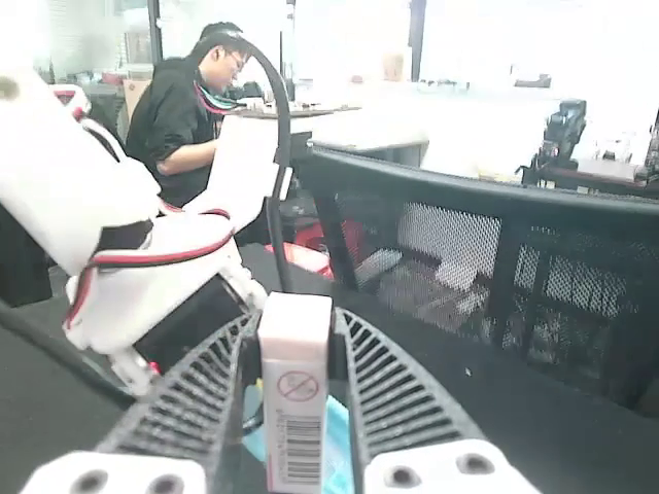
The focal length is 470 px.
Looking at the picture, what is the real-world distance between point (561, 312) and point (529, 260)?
2.46 inches

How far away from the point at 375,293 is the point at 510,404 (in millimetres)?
235

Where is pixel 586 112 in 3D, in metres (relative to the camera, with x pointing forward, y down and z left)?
(1.217, -0.334, -0.681)

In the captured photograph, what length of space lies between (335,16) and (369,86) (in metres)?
0.457

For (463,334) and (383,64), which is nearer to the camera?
(463,334)

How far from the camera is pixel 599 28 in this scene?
6.284ft

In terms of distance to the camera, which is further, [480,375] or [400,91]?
[400,91]

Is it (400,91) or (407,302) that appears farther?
(400,91)

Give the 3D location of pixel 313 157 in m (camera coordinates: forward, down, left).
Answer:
(0.540, -0.097, 0.012)

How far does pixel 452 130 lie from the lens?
97.15 inches

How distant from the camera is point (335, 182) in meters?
0.541

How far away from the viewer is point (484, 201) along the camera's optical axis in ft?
1.432

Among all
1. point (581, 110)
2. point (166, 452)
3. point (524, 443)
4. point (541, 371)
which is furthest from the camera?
point (581, 110)

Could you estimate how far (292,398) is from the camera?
4.93 inches

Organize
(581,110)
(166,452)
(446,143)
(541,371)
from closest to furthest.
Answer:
1. (166,452)
2. (541,371)
3. (581,110)
4. (446,143)

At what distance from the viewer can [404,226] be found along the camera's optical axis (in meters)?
0.523

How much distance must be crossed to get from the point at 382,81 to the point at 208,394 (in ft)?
9.072

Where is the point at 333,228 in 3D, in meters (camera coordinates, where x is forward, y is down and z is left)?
(0.611, -0.016, -0.012)

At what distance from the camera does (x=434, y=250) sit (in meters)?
0.519

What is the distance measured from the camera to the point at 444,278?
53.0 cm

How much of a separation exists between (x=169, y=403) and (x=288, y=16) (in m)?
3.052

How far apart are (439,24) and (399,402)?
2.625 metres

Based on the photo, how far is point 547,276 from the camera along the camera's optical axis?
463mm
